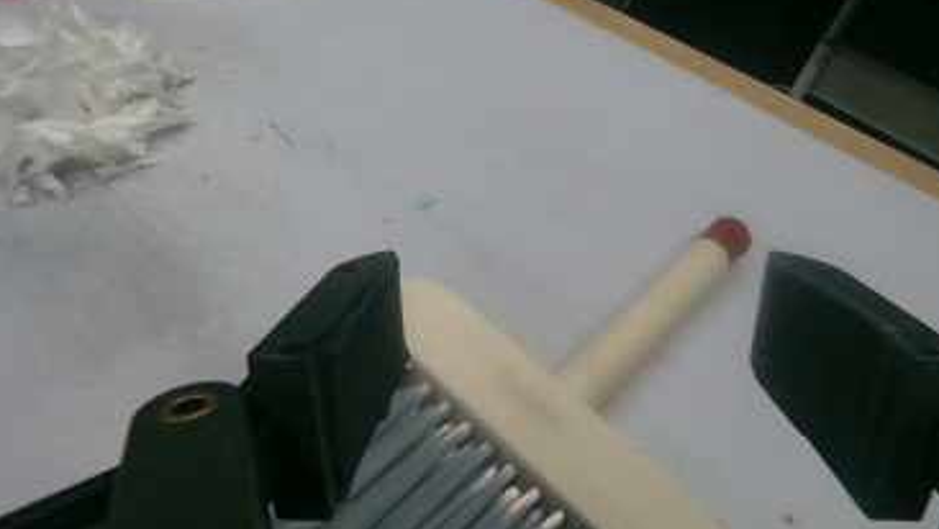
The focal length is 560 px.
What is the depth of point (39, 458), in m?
0.162
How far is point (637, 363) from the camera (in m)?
0.231
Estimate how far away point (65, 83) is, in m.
0.278
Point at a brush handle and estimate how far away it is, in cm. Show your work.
Pixel: (647, 319)
Opposite edges: (642, 293), (676, 328)
Apparent span = sqrt((676 - 642)^2 + (328 - 293)^2) = 49 px
Real span: about 2.1 cm
Distance = focal length * real span / apparent span = 560 * 2.1 / 49 = 24.0 cm
